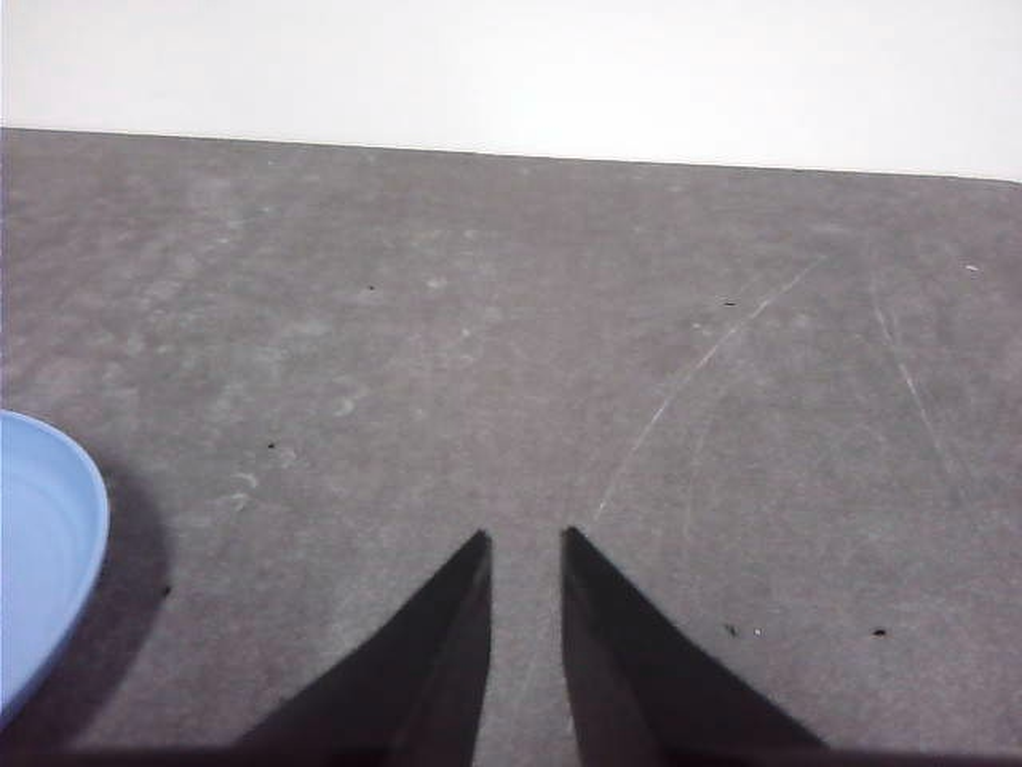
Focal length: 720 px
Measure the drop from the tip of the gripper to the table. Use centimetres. The tips are 11.6cm up.
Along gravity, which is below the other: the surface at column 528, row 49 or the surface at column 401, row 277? The surface at column 401, row 277 is lower.
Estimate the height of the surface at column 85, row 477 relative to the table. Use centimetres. It's 2.7cm up.
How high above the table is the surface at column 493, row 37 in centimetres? Its height is 10.4cm.
